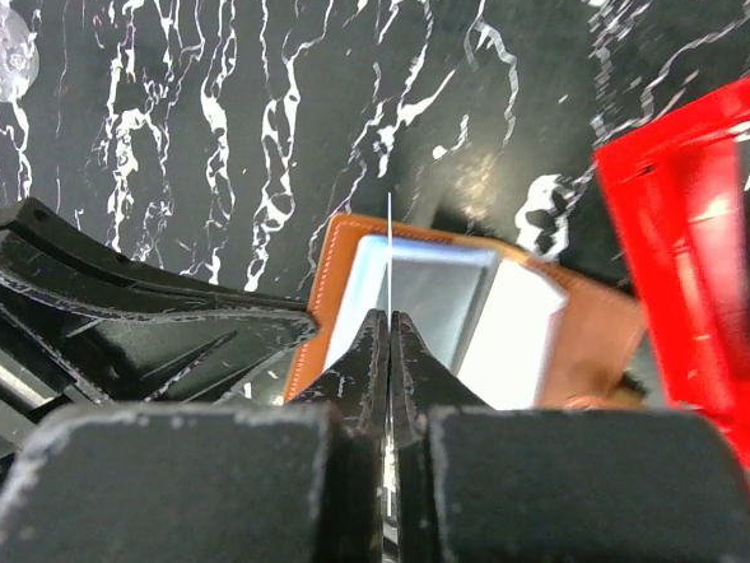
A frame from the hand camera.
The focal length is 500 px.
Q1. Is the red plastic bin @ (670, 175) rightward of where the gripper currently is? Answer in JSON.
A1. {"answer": true}

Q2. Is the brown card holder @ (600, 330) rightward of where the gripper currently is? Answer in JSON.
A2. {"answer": true}

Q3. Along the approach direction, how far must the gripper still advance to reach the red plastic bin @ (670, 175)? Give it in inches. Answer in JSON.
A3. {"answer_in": 2.1}

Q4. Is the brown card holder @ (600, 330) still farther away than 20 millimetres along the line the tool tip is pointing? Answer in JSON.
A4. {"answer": true}

